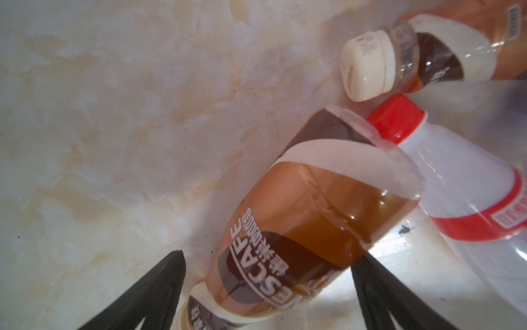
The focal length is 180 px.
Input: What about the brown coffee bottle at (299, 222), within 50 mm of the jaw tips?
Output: Yes
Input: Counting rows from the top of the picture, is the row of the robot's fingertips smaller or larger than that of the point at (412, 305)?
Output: Smaller
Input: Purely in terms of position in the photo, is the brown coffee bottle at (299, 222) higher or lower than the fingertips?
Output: Higher
